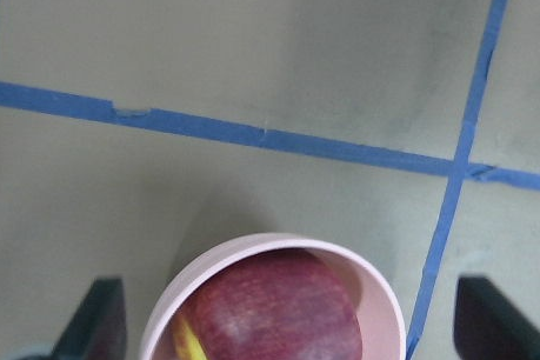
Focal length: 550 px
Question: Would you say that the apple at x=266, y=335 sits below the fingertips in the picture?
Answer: Yep

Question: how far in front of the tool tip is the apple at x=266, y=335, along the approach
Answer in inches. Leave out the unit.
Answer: 2.0

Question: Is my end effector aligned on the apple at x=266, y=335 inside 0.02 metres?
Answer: Nope

